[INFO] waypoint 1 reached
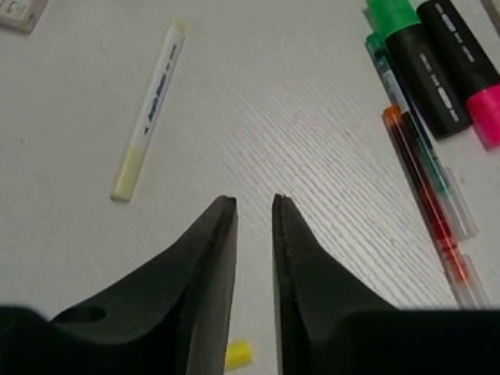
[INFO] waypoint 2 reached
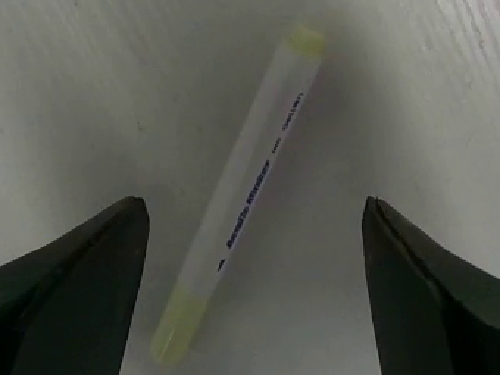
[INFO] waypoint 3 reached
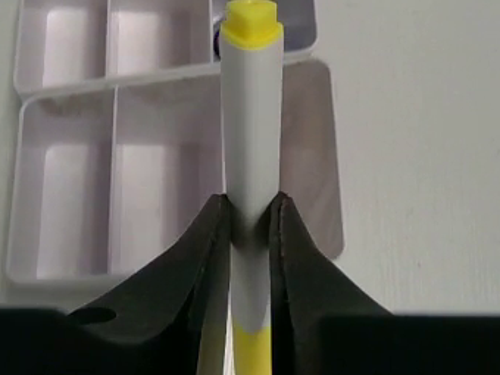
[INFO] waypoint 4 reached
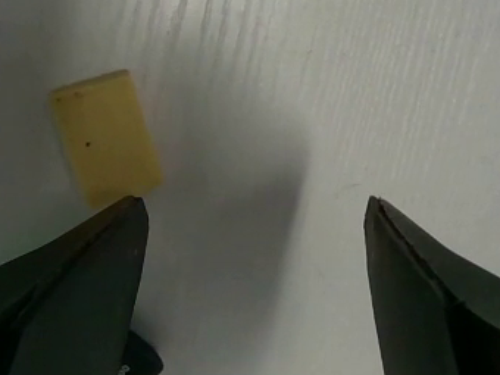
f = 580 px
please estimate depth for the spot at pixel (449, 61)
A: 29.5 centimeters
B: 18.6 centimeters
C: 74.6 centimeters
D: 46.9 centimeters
B
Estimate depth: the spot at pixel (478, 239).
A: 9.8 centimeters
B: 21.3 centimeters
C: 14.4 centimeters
B
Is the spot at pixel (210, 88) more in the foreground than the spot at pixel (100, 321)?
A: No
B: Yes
A
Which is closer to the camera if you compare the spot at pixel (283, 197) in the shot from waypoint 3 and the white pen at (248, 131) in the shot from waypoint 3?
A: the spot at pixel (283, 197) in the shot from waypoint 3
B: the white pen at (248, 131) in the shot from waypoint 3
B
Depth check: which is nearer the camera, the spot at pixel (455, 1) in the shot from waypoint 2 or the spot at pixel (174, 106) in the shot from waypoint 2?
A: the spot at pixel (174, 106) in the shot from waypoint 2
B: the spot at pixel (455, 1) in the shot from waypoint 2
B
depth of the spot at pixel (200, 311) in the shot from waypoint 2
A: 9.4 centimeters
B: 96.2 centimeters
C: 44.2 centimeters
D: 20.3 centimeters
D
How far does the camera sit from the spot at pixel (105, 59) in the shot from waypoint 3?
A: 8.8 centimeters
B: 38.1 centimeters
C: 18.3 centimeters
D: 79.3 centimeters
B
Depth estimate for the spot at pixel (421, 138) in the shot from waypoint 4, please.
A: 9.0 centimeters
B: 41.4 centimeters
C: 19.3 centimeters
C
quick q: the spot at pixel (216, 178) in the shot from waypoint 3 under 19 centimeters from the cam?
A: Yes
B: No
B
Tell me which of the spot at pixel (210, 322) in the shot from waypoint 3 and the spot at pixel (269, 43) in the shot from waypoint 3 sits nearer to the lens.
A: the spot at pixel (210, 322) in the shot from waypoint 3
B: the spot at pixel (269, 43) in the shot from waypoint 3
A
